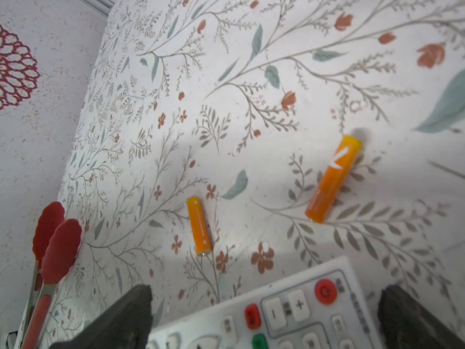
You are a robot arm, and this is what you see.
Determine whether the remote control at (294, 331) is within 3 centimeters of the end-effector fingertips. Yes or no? Yes
